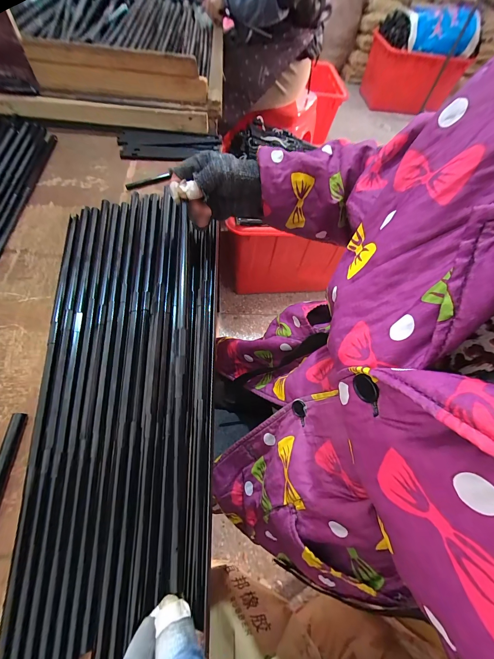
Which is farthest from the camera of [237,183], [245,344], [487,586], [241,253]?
[241,253]

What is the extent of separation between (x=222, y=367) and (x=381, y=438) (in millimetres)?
334

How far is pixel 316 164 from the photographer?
0.332 metres

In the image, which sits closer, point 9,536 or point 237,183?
point 9,536

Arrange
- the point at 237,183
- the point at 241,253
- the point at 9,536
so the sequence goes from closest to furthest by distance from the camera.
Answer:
the point at 9,536, the point at 237,183, the point at 241,253

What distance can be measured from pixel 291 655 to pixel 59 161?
870mm

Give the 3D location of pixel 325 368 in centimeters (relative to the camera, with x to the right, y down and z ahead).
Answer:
(9.0, 4.4, 30.4)

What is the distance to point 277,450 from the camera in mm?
316

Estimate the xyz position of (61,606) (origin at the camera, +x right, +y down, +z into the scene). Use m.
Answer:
(-0.146, 0.219, 0.210)

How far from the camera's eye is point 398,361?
0.163 metres

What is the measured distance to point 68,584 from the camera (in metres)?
0.218

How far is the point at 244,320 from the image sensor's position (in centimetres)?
110.3

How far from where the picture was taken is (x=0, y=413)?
0.274m

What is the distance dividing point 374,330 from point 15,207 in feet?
1.787

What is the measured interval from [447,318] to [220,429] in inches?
14.65

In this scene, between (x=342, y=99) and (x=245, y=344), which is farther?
(x=342, y=99)

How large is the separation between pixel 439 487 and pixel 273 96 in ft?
4.484

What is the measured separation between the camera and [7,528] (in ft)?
0.752

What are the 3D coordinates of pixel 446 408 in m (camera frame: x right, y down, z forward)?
(0.088, 0.035, 0.117)

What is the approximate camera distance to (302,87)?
1.083 m

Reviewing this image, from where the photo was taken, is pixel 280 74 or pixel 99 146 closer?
pixel 99 146

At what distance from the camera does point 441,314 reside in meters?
0.136

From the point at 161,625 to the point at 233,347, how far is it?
316mm
